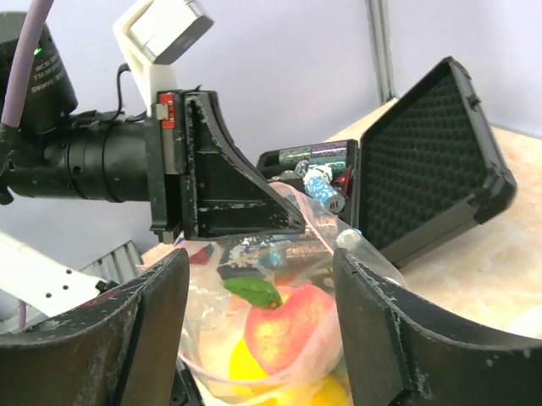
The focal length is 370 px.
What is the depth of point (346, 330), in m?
0.123
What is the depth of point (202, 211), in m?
0.255
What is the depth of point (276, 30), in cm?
74.7
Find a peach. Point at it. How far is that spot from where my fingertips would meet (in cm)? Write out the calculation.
Where the fingertips would meet: at (261, 256), depth ≈ 14.9 cm
Peach: at (290, 326), depth ≈ 26.4 cm
Ahead = object depth − fingertip depth = 26.4 − 14.9 = 11.5 cm
Right of the fingertips ≈ 1.7 cm
Down from the fingertips ≈ 6.6 cm
Distance = √(ahead² + right² + down²) = √(11.5² + 1.7² + 6.6²) = 13.4 cm
